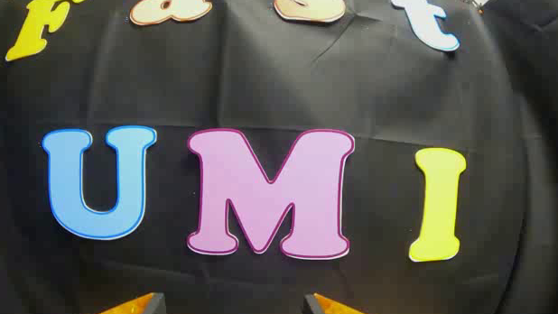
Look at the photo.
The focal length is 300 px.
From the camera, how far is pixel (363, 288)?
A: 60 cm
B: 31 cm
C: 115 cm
A
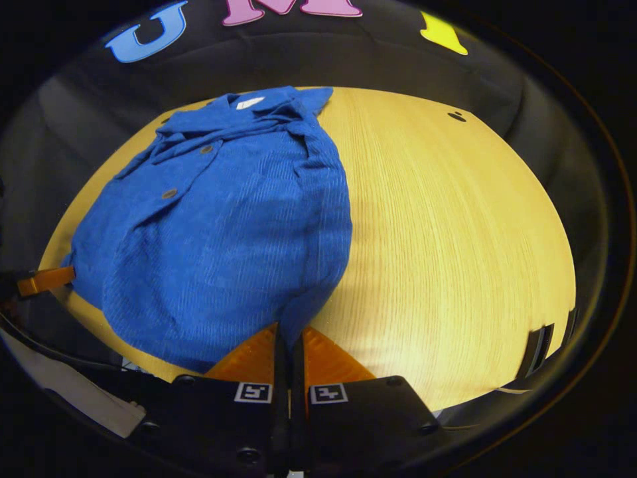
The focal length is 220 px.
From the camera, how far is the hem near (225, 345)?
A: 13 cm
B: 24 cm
A
